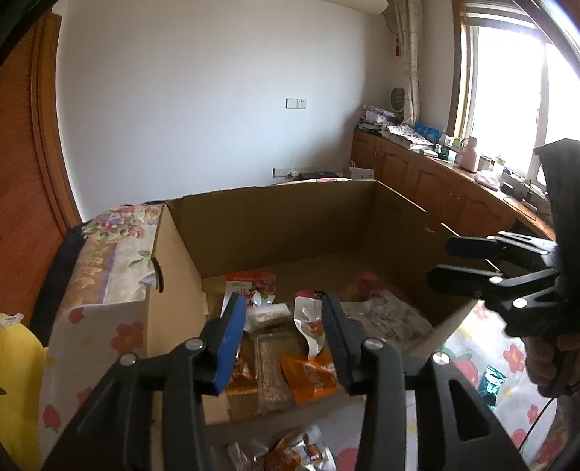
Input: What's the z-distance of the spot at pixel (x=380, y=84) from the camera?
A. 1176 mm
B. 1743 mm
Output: B.
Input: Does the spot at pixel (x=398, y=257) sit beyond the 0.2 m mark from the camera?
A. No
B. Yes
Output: B.
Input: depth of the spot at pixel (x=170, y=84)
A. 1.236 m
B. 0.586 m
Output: A.
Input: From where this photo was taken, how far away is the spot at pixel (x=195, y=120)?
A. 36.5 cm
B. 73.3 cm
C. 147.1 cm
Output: C.
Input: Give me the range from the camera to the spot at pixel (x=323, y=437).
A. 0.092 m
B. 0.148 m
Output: B.
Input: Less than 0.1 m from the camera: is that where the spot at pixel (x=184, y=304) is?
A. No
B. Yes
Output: A.
